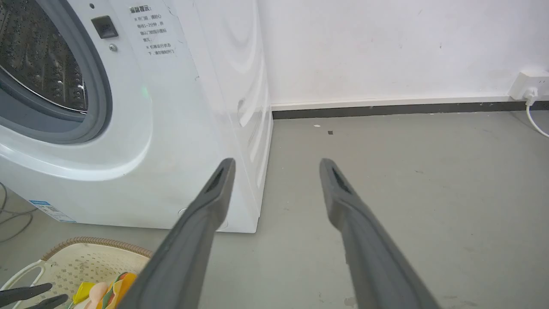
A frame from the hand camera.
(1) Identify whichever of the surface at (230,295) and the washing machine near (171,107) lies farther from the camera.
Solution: the surface at (230,295)
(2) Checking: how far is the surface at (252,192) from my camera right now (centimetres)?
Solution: 48.5 cm
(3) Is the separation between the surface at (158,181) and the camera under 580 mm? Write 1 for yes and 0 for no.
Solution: 1
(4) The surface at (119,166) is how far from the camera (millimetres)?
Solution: 396 mm
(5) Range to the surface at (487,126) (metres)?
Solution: 0.707 m
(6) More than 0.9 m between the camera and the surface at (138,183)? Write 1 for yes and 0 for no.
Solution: 0
